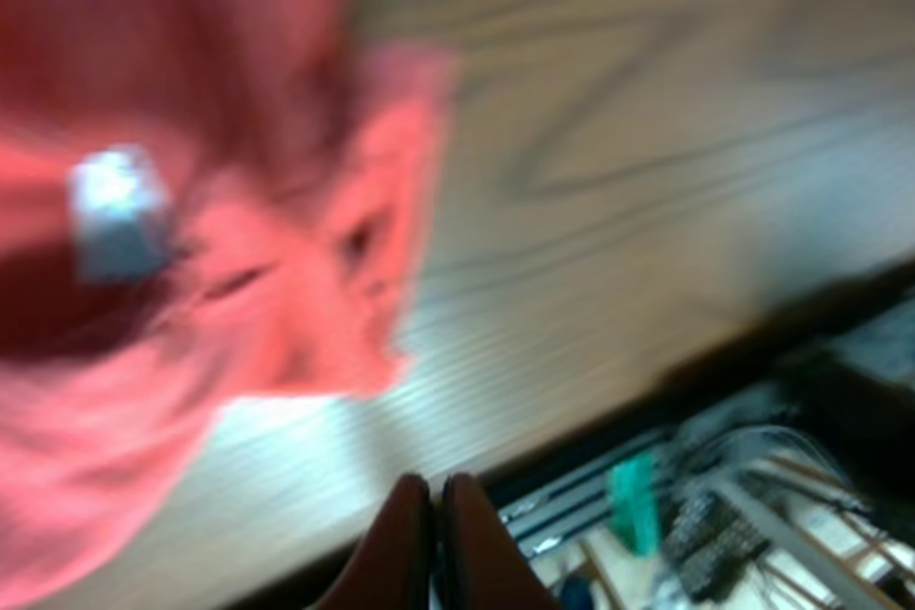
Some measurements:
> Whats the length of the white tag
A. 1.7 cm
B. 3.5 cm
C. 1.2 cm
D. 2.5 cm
B
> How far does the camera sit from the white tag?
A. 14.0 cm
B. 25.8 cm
A
